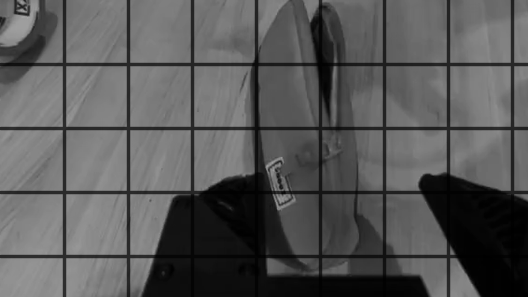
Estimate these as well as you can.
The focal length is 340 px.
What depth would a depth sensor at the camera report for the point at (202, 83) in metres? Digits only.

0.343

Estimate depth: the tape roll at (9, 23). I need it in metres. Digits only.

0.317

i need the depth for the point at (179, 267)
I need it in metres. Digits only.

0.107

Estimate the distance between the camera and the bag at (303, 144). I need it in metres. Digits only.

0.234

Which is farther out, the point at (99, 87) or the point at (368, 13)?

point at (368, 13)

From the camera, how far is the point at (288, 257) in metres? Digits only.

0.271

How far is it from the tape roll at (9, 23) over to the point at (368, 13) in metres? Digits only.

0.383

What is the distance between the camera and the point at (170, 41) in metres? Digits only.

0.363

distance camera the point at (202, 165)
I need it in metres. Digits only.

0.303

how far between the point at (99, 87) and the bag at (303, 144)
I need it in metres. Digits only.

0.213

